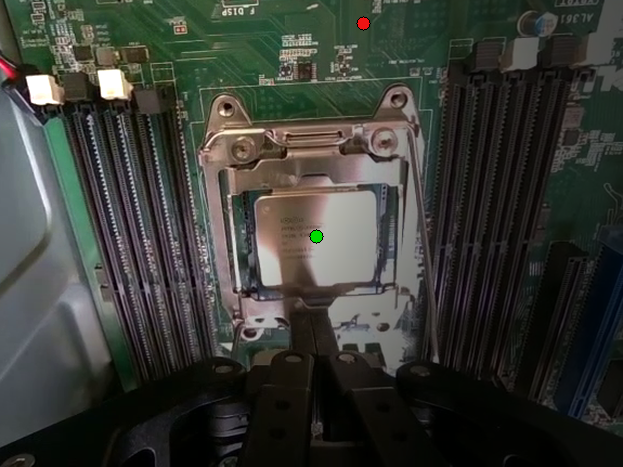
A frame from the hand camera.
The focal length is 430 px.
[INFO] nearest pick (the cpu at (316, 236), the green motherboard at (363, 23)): the green motherboard
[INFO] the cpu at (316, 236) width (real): 45 millimeters
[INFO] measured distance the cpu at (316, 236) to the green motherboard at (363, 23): 72 millimeters
